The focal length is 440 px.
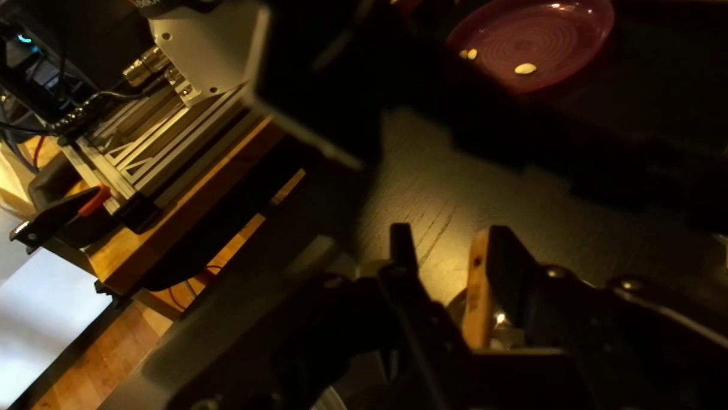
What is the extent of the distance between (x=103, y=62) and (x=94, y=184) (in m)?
0.224

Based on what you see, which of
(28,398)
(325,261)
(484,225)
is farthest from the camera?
(28,398)

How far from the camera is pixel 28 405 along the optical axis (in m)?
1.943

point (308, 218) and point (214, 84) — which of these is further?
point (214, 84)

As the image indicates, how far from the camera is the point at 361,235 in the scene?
0.444m

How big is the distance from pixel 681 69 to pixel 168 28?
0.550m

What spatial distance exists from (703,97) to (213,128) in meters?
0.542

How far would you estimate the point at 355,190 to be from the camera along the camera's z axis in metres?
0.488

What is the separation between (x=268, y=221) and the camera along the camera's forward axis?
521mm

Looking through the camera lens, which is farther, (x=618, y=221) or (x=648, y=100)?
(x=648, y=100)

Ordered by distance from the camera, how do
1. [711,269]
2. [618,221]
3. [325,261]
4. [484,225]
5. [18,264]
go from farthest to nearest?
[18,264]
[325,261]
[484,225]
[618,221]
[711,269]

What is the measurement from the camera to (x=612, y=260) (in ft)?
1.068

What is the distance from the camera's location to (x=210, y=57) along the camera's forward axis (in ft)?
1.885

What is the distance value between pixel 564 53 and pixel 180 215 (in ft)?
1.638

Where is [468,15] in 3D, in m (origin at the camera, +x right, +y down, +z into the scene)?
(0.147, -0.266, 0.617)

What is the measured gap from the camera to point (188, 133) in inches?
23.60

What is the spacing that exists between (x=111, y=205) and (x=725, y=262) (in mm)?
623

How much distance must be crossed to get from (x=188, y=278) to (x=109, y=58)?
0.375 m

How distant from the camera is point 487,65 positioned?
1.712 feet

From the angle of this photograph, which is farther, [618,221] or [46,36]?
[46,36]

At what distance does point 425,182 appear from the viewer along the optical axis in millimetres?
453

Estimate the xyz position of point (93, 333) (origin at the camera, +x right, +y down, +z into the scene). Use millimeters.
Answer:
(-1256, 596, 2049)

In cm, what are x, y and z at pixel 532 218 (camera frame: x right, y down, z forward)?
(14.5, 1.1, 37.5)
